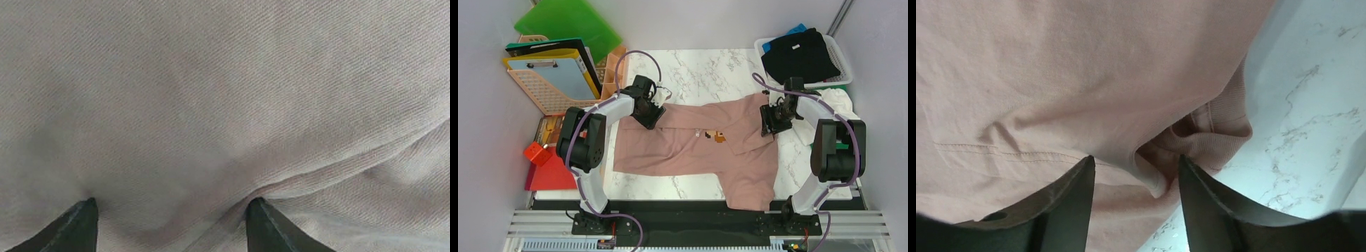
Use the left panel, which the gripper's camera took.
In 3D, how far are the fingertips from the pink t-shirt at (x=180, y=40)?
Approx. 2.1 in.
